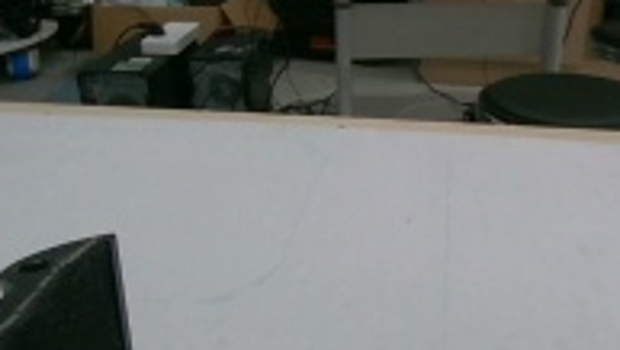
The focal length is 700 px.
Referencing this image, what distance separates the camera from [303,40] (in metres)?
3.033

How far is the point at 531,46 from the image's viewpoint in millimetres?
2106

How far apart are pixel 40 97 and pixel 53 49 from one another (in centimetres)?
73.2

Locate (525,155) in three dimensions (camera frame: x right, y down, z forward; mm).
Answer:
(127, -11, 405)

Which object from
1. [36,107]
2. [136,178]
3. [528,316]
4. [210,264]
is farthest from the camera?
[36,107]

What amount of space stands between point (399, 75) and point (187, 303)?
275.0 cm

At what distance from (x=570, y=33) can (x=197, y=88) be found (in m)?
1.403

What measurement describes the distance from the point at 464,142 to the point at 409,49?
1.631m

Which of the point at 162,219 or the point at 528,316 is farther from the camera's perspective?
the point at 162,219

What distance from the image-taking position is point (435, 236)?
12.67 inches

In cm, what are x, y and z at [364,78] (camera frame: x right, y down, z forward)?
(23.2, -39.6, 293.1)

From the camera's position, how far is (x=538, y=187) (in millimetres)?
367

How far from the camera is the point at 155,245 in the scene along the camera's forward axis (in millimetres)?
323

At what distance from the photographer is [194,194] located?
371 mm

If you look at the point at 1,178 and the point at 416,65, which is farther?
the point at 416,65

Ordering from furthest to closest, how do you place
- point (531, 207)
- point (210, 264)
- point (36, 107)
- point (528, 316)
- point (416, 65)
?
point (416, 65) → point (36, 107) → point (531, 207) → point (210, 264) → point (528, 316)

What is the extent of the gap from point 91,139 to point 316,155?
0.143 m

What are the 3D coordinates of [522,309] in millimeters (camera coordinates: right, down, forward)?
(84, 53, 266)

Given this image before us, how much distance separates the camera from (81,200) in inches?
14.56

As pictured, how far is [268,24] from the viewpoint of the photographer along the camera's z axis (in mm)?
2959

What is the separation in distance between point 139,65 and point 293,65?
53.86 inches

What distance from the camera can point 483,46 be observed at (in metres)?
2.064

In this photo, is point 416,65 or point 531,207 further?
point 416,65
